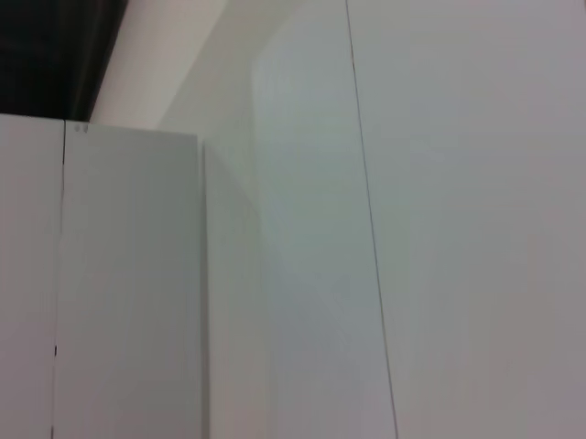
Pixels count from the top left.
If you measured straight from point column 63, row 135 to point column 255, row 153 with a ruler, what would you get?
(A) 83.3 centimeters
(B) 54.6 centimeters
B

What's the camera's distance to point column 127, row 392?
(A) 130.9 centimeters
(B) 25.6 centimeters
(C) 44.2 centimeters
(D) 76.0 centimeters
A

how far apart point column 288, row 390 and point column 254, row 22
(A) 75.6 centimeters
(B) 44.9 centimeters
A

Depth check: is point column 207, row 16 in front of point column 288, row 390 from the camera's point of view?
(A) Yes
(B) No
B

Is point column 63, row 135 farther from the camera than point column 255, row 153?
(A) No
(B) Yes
B

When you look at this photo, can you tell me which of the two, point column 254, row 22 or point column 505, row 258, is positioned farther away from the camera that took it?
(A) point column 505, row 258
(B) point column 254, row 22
B

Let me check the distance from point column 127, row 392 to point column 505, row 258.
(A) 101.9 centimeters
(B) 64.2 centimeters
A

